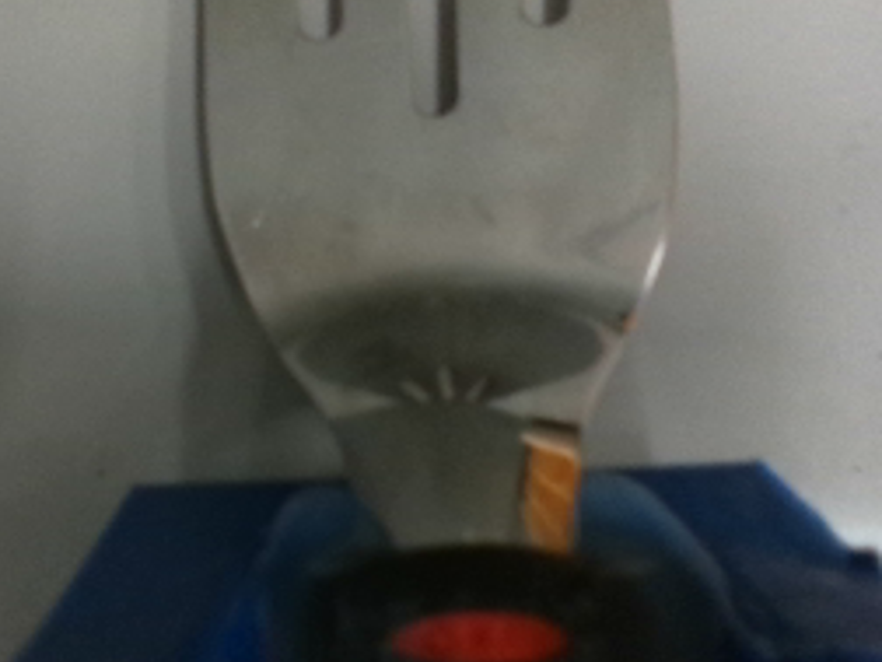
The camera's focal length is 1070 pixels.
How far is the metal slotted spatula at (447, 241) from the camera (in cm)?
9.4
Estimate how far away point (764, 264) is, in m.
0.10
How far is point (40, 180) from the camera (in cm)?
10.2
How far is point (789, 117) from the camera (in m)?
0.10
